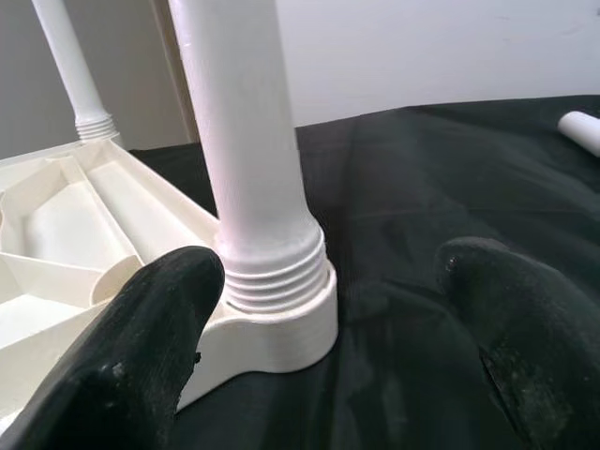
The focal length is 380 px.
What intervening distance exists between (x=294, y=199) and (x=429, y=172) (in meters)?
0.173

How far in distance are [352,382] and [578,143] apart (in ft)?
0.884

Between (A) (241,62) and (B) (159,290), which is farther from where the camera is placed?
(A) (241,62)

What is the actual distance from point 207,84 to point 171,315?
0.246ft

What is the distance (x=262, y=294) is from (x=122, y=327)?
0.254ft

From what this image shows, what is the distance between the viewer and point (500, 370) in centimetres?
7.5

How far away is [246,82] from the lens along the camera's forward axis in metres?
0.117

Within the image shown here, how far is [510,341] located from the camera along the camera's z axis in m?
0.070

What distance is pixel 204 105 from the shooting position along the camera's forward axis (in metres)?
0.121

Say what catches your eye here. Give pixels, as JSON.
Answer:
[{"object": "thread rings", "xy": [272, 276]}]

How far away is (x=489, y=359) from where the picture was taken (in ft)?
0.262

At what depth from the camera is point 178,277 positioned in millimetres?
80

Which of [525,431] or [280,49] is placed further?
[280,49]

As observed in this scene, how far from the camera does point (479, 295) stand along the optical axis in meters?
0.081

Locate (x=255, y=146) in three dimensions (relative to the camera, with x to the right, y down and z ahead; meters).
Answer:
(-0.015, -0.024, 0.124)

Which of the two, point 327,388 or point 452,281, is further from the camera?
point 327,388

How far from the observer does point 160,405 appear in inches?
2.60

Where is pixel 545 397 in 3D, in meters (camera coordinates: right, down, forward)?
(0.042, 0.030, 0.065)
